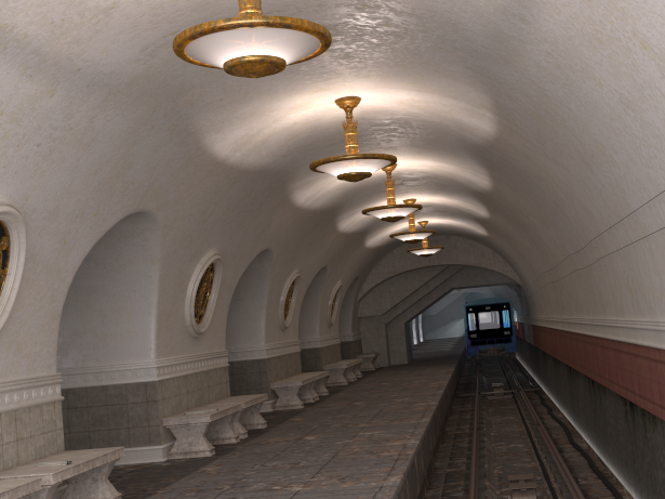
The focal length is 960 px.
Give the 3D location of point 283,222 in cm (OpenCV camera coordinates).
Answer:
(-81, -45, 1615)

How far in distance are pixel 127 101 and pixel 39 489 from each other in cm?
325

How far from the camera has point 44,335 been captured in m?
8.94

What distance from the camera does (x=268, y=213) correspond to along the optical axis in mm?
14935

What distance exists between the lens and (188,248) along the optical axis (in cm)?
1242

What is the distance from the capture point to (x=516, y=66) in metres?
7.88

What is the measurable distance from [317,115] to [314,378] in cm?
857

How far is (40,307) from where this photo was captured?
881 centimetres

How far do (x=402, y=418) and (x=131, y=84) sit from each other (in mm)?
7633

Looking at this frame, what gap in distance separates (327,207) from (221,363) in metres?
4.18

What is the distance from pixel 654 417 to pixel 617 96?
4.52m

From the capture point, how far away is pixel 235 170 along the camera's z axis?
1202 cm

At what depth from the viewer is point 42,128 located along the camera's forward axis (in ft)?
24.8

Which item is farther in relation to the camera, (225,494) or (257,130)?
(257,130)

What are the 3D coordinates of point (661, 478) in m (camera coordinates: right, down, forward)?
(3.40, 2.37, 9.70)

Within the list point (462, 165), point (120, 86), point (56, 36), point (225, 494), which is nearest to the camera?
point (56, 36)

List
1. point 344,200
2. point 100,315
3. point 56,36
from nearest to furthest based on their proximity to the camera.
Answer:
point 56,36, point 100,315, point 344,200

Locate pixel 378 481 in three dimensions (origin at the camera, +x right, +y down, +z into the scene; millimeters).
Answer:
(424, 2103, 8684)

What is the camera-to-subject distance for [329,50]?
9.04 meters

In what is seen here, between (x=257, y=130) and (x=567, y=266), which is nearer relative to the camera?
(x=257, y=130)

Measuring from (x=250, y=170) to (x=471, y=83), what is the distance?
4017mm

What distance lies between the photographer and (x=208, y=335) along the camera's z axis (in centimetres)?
1414

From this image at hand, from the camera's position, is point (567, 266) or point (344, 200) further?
point (344, 200)
